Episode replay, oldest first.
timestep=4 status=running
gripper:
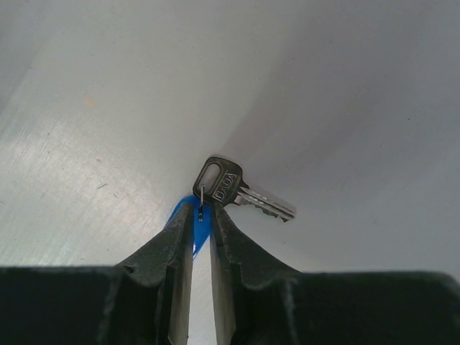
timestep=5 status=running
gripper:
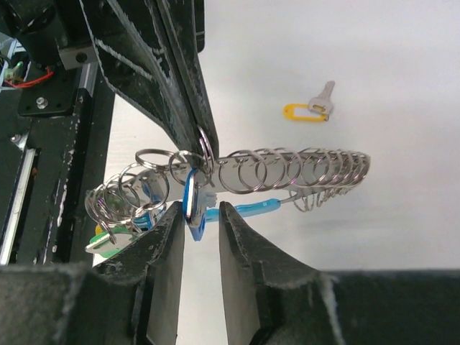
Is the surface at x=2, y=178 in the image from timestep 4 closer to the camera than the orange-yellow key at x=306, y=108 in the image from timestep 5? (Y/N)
Y

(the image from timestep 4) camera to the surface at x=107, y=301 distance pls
3.0 cm

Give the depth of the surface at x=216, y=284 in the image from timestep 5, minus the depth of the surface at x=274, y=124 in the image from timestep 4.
13.7 cm

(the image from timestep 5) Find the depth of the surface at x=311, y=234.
30.4 cm

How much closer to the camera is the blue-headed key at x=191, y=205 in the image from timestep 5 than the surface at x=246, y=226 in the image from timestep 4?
3.1 cm

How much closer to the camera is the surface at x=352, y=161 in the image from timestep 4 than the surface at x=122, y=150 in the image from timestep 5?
19.2 cm

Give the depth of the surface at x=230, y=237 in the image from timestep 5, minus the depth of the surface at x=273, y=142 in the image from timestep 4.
-4.9 cm

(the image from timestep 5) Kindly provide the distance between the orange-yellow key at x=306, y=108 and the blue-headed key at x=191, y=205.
27.1 cm

